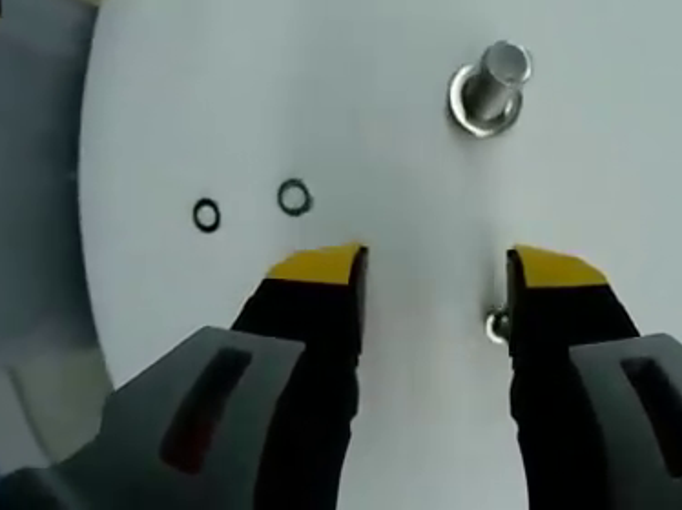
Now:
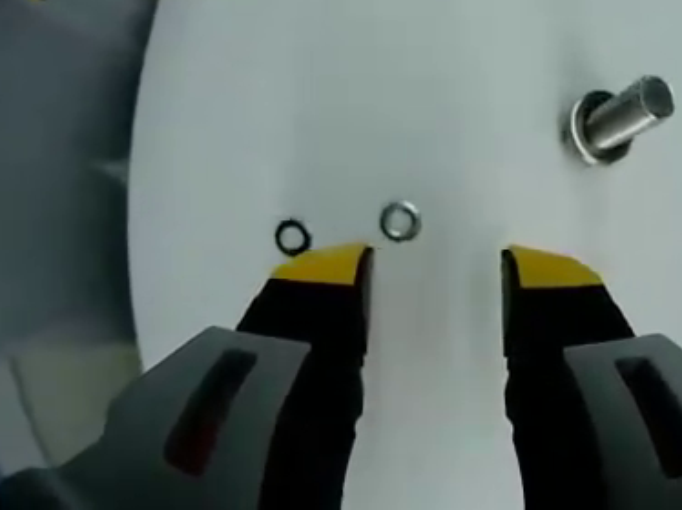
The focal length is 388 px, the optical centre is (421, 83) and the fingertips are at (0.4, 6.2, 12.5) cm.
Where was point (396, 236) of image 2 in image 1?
[291, 210]
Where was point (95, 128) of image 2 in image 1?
[55, 135]
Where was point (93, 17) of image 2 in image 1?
[43, 32]
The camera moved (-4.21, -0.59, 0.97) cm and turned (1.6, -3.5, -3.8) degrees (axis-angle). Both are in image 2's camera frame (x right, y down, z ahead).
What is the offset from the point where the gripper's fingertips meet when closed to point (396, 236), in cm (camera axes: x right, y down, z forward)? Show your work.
Same point in image 1: (291, 210)
Lens distortion: too large to triangulate
Estimated depth ≈ 16.8 cm
Right of the camera ≈ -1.1 cm
Down from the camera ≈ 7.1 cm
Offset = (right, down, depth) - fingertips = (-1.1, 7.1, 16.8) - (0.4, 6.2, 12.5) = (-1.5, 0.9, 4.3) cm
If I closed now, would that point be between the fingertips? no
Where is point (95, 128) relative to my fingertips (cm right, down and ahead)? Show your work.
Same point in image 1: (55, 135)
Lens distortion: too large to triangulate
Estimated depth ≈ 17.6 cm
Right of the camera ≈ -20.2 cm
Down from the camera ≈ 2.8 cm
Offset = (right, down, depth) - fingertips = (-20.2, 2.8, 17.6) - (0.4, 6.2, 12.5) = (-20.6, -3.4, 5.1) cm
If I closed now, would that point be between the fingertips? no
